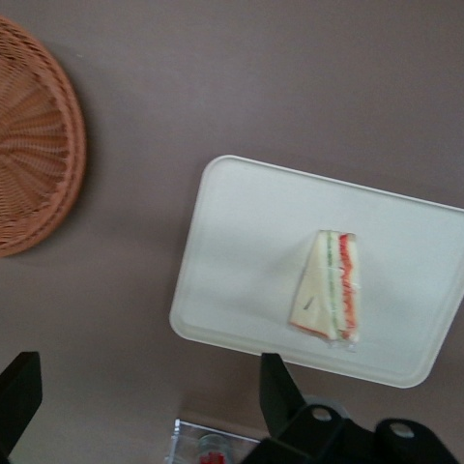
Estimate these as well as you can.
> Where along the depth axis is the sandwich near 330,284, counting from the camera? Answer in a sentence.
It's about 48.9 centimeters away.
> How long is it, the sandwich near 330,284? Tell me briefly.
Roughly 14.2 centimeters.
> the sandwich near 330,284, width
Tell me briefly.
7.6 centimeters, roughly.
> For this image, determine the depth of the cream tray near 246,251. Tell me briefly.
Estimated at 51.3 centimeters.
